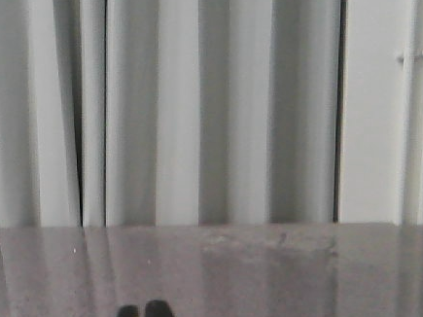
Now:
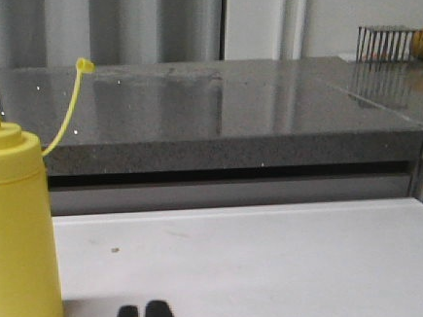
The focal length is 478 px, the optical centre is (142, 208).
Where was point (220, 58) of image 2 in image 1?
[334, 218]
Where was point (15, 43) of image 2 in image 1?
[127, 203]
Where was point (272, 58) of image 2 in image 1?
[394, 222]
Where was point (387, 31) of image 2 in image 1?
out of view
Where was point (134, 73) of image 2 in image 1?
[244, 240]
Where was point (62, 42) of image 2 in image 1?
[172, 201]
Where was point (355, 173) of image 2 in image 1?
out of view
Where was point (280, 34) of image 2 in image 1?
[402, 197]
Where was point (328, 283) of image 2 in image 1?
out of view
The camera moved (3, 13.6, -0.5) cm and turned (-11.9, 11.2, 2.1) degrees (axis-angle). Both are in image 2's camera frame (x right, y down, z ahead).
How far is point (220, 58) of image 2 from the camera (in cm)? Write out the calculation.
Match in image 1: (334, 218)
Lens distortion: small
With the camera's turn undone = (334, 218) rotated by (11.9, -11.2, -2.1) degrees = (233, 114)
Shift in y = 114 - 58 = 56 px
Pixels from centre = 114 - 208 = -94 px
Depth = (focal length * move down - pixels from centre * move ahead) / shift = (478 * 13.6 - (-94) * (-0.5)) / 56 = (6500.8 - 47) / 56 = 6453.8 / 56 = 115.2 cm
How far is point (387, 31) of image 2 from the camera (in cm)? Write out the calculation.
Match in image 1: out of view, so can't triangulate
Estimated depth ≈ 103.0 cm
